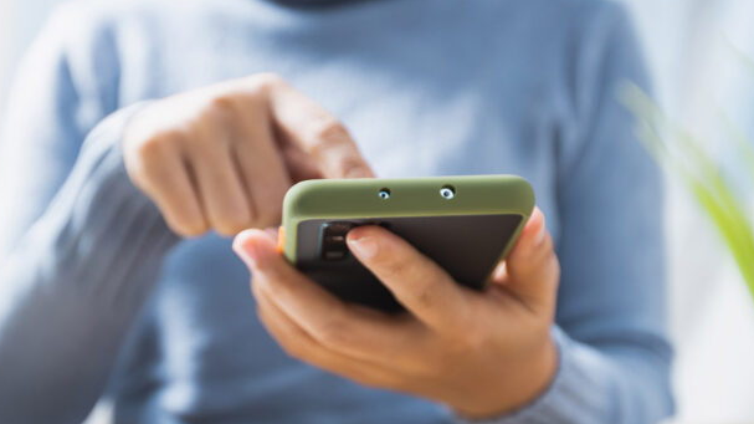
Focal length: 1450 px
is pixel 369,299 behind the smartphone depth-wise Answer: yes
is pixel 206,107 behind pixel 702,180 depth-wise Answer: yes
Give an estimate of the distance between pixel 477,336 and the smartphone seen at 411,216. Round it. Answer: 0.10m
Report the depth value at pixel 477,336. Round it. Answer: About 0.55m from the camera.
I'd like to know the distance between pixel 369,299 and pixel 702,180. Round it. Answer: Roughly 0.25m.
